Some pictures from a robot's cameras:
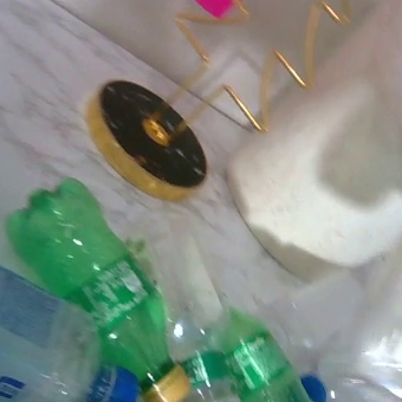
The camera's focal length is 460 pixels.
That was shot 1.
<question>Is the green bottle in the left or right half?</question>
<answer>Left.</answer>
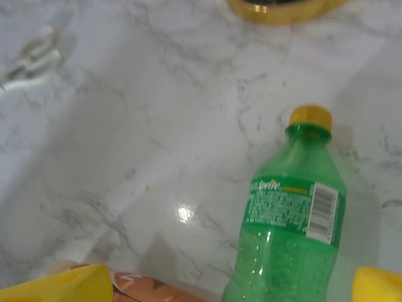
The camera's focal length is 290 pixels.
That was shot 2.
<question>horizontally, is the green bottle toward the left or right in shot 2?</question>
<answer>Right.</answer>
